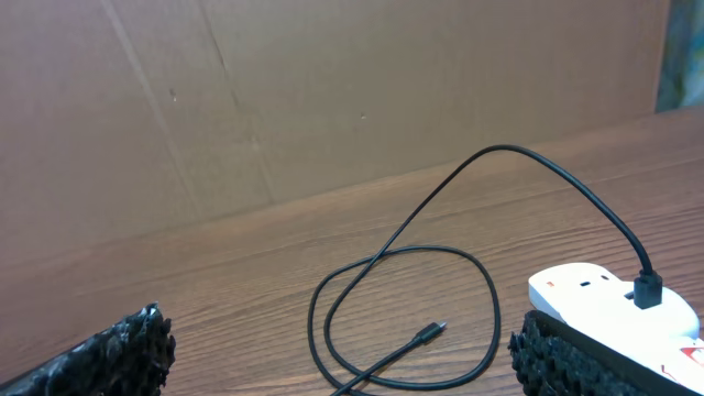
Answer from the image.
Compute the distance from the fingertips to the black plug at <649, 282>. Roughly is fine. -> 8 in
